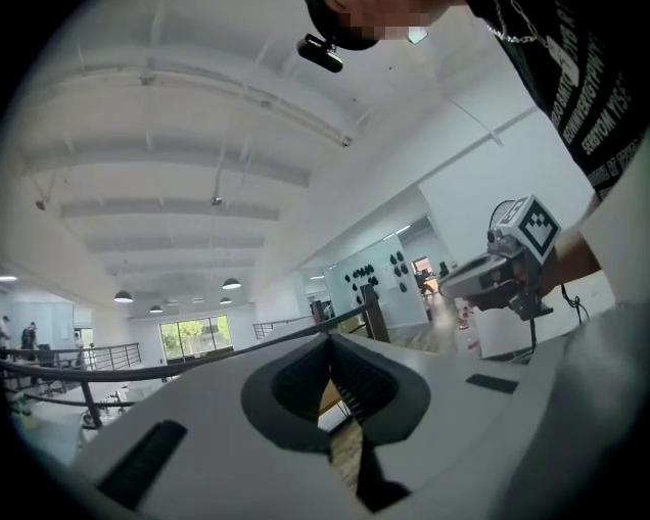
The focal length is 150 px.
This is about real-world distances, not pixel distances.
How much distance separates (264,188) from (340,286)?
3.724 meters

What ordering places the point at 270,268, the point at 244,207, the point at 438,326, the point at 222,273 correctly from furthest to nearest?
the point at 222,273 → the point at 270,268 → the point at 244,207 → the point at 438,326

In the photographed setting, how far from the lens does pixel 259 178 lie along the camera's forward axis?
8.367 ft

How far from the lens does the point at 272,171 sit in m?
2.533

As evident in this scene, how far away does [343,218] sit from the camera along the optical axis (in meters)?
2.421

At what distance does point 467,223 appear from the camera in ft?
3.972

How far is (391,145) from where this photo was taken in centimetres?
161.9

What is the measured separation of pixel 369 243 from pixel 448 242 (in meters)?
2.597

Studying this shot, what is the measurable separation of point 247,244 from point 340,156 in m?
3.860

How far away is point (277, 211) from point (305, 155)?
1.880 meters

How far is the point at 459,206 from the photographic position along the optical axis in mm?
1248

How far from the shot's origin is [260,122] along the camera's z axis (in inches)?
64.73

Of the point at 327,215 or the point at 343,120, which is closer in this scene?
the point at 343,120

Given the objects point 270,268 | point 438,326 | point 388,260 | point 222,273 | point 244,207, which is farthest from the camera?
point 222,273

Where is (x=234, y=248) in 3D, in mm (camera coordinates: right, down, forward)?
(-2860, -354, 4480)

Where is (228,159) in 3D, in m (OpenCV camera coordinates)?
(-1.573, -1.630, 2.012)

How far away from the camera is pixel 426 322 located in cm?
314.0

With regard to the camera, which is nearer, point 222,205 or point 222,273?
point 222,205

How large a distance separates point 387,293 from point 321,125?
3.949m

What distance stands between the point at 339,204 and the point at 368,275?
2551 millimetres

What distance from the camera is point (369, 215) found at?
2094 mm

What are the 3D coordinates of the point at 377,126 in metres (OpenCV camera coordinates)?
(0.740, -1.895, 1.708)

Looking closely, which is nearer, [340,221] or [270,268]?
[340,221]
